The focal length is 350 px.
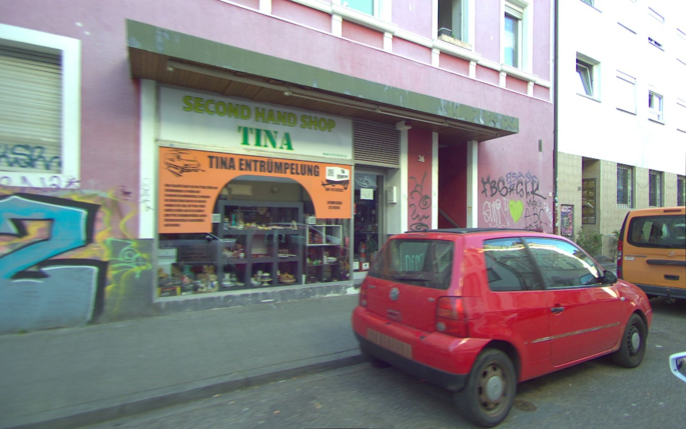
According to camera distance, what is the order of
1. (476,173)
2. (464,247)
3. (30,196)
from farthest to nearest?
(476,173), (30,196), (464,247)

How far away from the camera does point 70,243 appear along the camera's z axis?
4466 millimetres

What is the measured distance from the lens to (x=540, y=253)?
3.49m

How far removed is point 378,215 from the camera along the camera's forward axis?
25.1 ft

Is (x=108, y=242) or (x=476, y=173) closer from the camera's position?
(x=108, y=242)

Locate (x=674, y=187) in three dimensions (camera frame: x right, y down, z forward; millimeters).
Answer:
(14384, -1242, 15392)

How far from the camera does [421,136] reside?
7459 mm

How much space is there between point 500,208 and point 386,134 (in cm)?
379

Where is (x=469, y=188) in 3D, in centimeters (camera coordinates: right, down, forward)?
(289, -64, 821)

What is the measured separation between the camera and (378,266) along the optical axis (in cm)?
355

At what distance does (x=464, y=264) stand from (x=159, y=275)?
428cm

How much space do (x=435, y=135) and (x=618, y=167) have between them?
912 cm

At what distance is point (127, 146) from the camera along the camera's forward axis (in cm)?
476

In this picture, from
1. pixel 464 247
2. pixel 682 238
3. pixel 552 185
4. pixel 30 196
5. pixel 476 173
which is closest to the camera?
pixel 464 247

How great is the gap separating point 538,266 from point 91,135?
5.45 meters

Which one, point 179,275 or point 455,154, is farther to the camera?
point 455,154

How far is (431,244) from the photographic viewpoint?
10.3 ft

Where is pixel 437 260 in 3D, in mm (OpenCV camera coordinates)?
(750, 336, 2856)

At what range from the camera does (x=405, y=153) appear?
7235mm

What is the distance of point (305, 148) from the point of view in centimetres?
614

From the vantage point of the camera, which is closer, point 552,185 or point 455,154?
point 455,154

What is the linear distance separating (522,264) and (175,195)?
455cm

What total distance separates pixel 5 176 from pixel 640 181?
17.3 m
